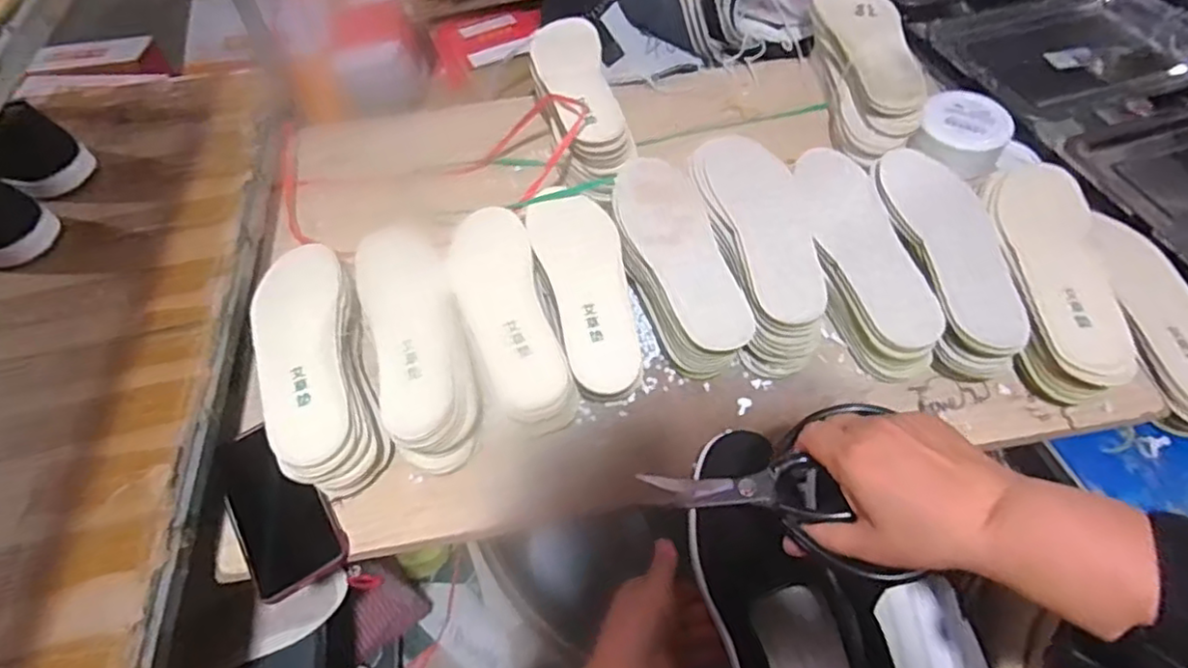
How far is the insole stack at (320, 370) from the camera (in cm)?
60.2
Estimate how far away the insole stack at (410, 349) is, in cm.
63.3
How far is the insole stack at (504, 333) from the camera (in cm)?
63.3
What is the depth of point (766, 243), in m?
0.632
